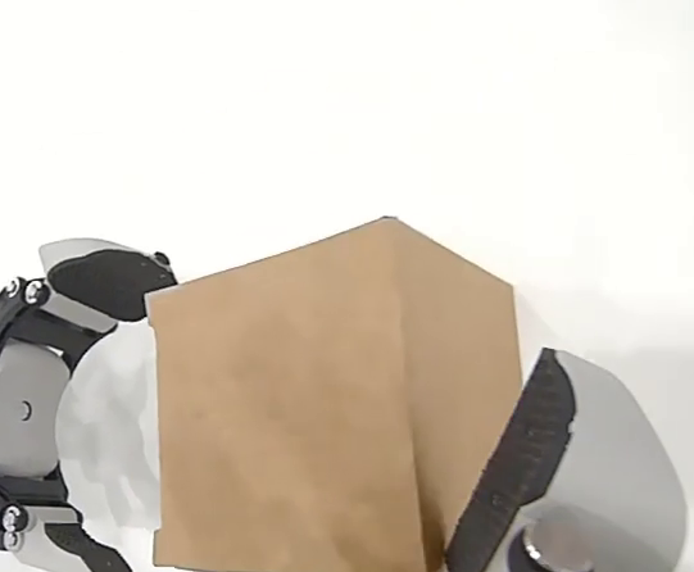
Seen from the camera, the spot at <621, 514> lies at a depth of 0.079 meters.
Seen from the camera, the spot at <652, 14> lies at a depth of 0.208 meters.
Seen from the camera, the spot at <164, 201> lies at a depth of 0.320 meters.
